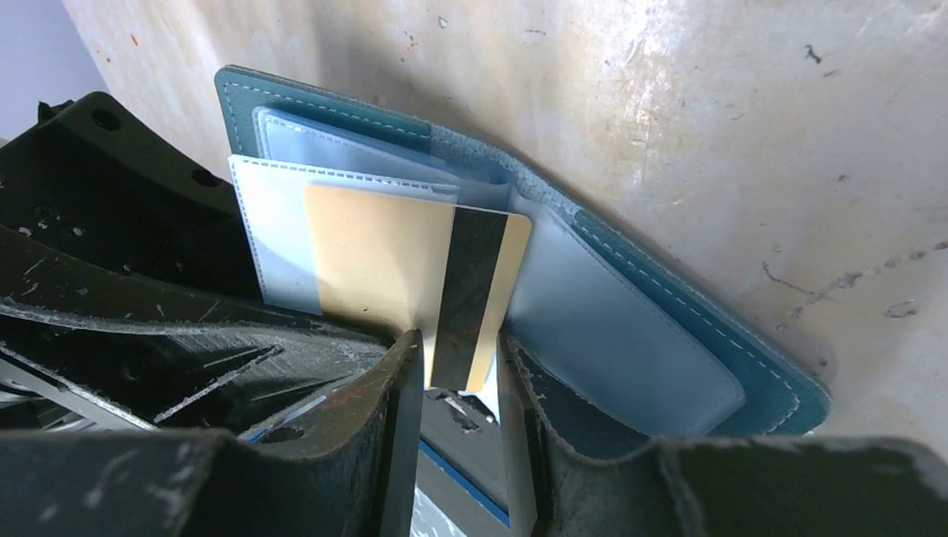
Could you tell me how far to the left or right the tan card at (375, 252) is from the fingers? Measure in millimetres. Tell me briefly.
About 23 millimetres to the left, I think.
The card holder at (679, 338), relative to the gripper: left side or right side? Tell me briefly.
Going by the photo, right.
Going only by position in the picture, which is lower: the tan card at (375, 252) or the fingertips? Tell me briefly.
The fingertips are lower in the picture.
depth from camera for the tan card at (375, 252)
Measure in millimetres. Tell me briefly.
Maybe 130 millimetres.
